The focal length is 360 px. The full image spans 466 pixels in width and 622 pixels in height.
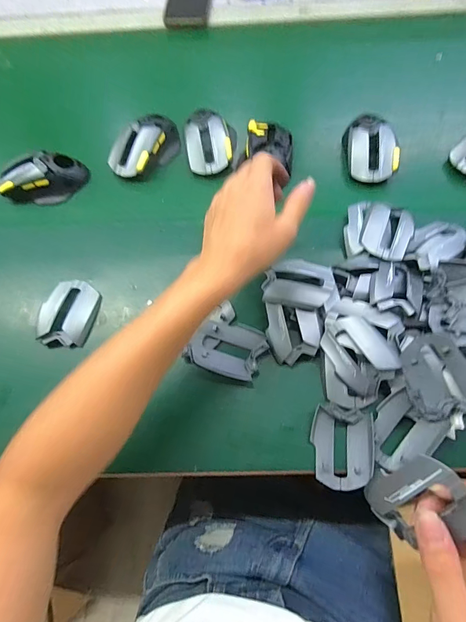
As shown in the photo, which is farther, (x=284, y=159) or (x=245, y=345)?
(x=284, y=159)

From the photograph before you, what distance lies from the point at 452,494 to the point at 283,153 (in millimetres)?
412

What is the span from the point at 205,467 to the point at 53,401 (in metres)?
0.17

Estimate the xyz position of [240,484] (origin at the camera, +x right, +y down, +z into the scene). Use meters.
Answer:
(0.011, 0.251, 0.521)

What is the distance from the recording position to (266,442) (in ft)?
1.24

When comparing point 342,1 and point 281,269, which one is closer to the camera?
point 281,269

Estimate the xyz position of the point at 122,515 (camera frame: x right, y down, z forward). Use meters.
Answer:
(-0.286, 0.534, 0.952)

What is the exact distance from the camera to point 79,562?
35.04 inches

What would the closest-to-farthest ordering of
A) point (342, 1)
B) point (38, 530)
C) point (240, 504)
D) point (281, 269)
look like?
point (38, 530) < point (281, 269) < point (240, 504) < point (342, 1)

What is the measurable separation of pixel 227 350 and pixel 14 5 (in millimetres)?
753

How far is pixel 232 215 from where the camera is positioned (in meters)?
0.31

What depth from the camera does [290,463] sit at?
36.7 cm

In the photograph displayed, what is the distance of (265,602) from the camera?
1.238 ft

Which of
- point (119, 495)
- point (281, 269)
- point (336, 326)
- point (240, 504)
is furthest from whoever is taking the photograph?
point (119, 495)

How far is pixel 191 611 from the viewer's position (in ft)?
1.26

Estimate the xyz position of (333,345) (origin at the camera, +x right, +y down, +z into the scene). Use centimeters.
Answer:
(10.7, 3.6, 38.0)

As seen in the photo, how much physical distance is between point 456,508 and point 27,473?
285 millimetres

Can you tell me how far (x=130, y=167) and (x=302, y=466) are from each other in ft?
1.41

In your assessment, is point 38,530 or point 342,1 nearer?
point 38,530

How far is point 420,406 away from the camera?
1.142 ft

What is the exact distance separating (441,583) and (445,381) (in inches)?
7.57

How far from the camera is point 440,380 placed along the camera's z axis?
1.177 ft

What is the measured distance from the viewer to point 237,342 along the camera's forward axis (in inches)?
16.30
